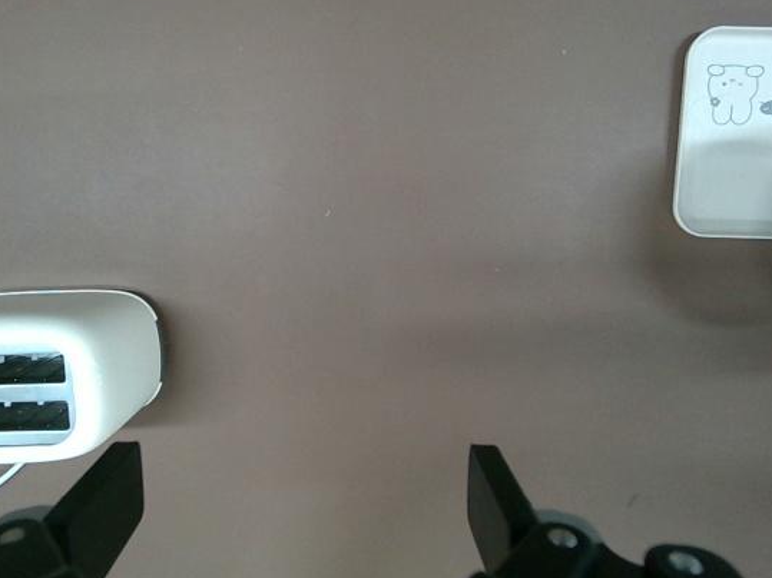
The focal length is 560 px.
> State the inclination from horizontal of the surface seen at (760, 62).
1°
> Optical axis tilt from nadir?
8°
